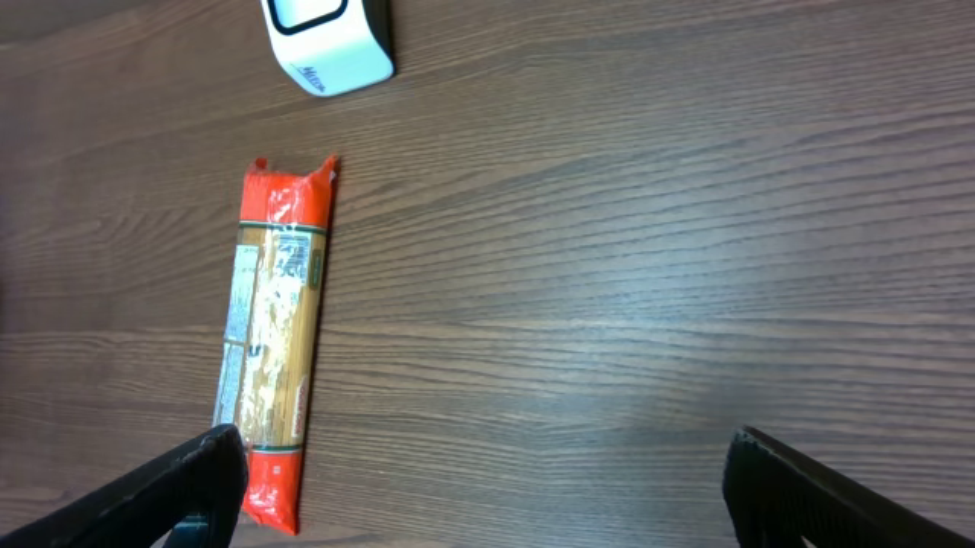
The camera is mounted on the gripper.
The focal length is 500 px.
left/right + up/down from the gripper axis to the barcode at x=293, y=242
158 millimetres left and 76 millimetres down

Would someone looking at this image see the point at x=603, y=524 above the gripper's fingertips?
no

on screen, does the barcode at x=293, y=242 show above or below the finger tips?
above

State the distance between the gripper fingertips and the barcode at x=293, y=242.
353 millimetres

